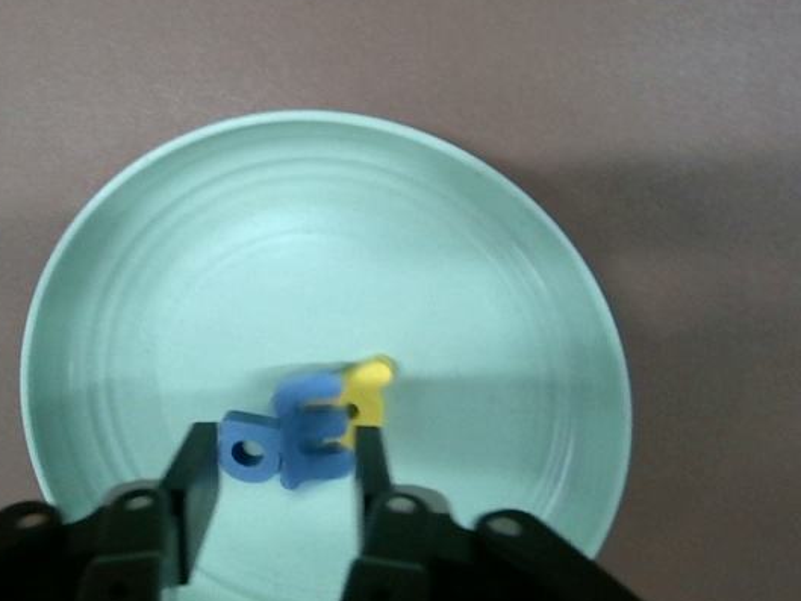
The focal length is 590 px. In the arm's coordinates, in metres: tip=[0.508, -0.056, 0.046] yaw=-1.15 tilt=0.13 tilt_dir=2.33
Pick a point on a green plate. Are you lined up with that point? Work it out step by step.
Green plate: at (274, 242)
Where the gripper would land: (304, 422)
Offset right in the picture ≈ -0.010 m
Offset up in the picture ≈ 0.060 m
Picture right, in the arm's axes = (cos(yaw), sin(yaw)) = (cos(-1.15), sin(-1.15)) = (0.408, -0.913)
Picture up, in the arm's axes = (-sin(yaw), cos(yaw)) = (0.913, 0.408)
Move = offset right * picture right + offset up * picture up = -0.010 * (0.408, -0.913) + 0.060 * (0.913, 0.408) = (0.051, 0.034) m
Goal = tip + move = (0.508, -0.056) + (0.051, 0.034) = (0.559, -0.022) m
Length of the move = sqrt(0.051^2 + 0.034^2) = 0.061 m
Lined up (within 0.02 m)? 0.061 >= 0.02, so no
